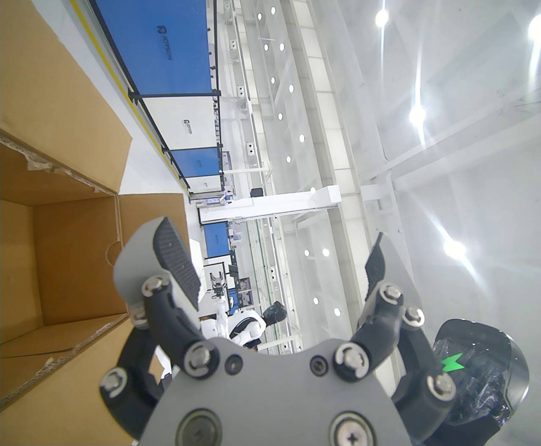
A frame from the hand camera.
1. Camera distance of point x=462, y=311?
3529 mm.
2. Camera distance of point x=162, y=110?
2609 mm.
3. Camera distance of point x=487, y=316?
3117 mm.
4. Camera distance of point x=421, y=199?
4016 mm.
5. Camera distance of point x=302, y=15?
5412 mm.
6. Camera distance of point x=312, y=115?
5813 mm.
